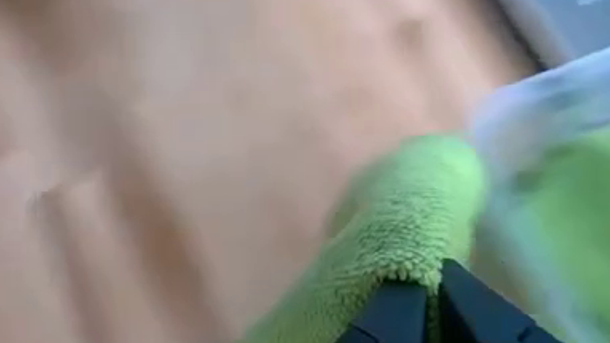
In three-dimensional space, how far apart are the surface at [95, 222] and the surface at [149, 230]? -> roughly 37 mm
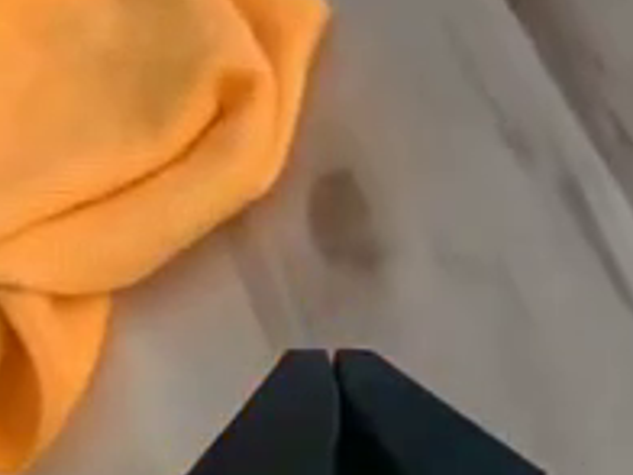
In three-dimensional space, how far apart are the surface at [360, 143] and the surface at [20, 279]? -> roughly 98 mm
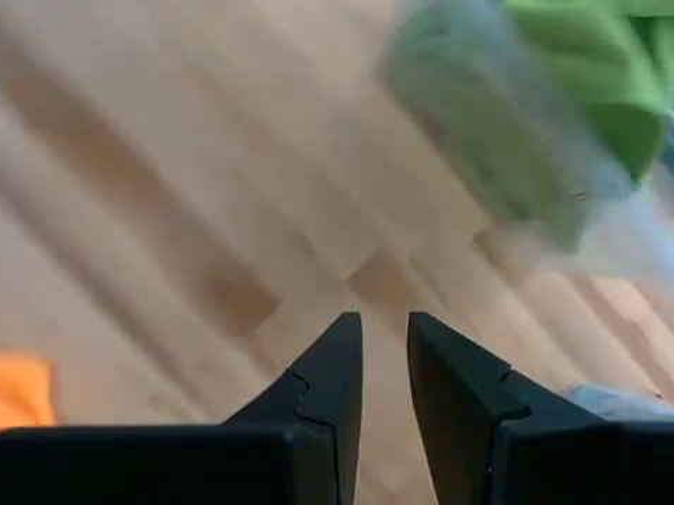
In three-dimensional space, how far apart are the surface at [86, 202] and the surface at [155, 248]? -> roughly 53 mm
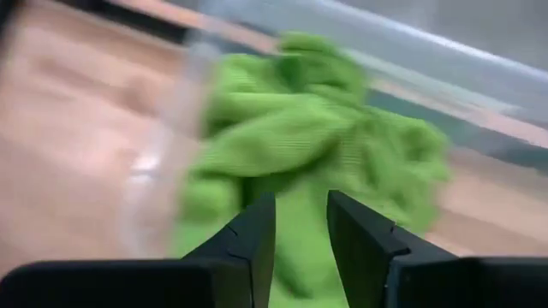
In three-dimensional space, how far apart are the surface at [423, 97] and the surface at [94, 50]? -> roughly 389 mm
